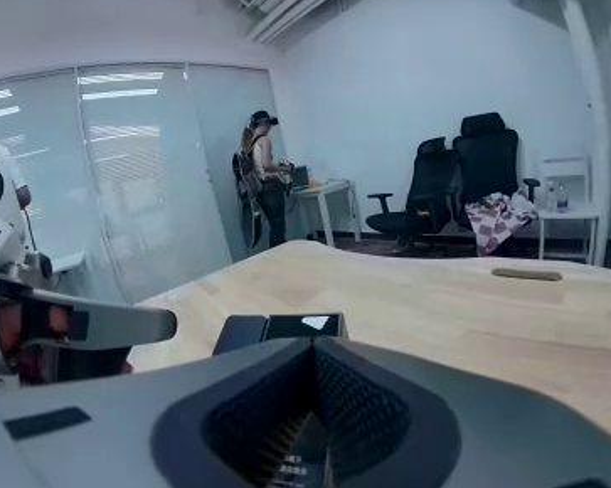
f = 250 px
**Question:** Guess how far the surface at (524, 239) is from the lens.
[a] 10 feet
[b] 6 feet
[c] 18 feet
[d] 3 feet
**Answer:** b

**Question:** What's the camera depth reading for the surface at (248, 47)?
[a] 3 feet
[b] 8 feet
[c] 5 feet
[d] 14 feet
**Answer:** b

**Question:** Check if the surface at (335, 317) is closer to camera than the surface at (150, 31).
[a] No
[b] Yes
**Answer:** b

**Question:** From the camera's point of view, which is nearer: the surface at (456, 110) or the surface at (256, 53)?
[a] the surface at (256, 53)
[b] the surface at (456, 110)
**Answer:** b

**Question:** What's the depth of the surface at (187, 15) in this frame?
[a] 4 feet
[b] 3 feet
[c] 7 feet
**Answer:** c

